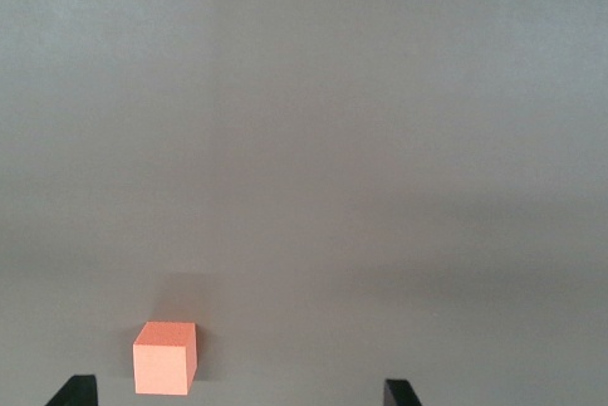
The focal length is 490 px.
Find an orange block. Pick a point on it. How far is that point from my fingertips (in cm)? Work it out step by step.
Where the fingertips would meet: pixel (244, 387), depth ~ 16.4 cm
Orange block: pixel (166, 343), depth ~ 55.9 cm
Ahead = object depth - fingertip depth = 55.9 - 16.4 = 39.5 cm
Right of the fingertips ~ -11.6 cm
Down from the fingertips ~ 9.3 cm
Straight-line distance = sqrt(ahead**2 + right**2 + down**2) = sqrt(39.5**2 + (-11.6)**2 + 9.3**2) = 42.2 cm
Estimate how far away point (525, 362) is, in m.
0.609
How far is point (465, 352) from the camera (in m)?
0.607
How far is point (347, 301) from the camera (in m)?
0.591
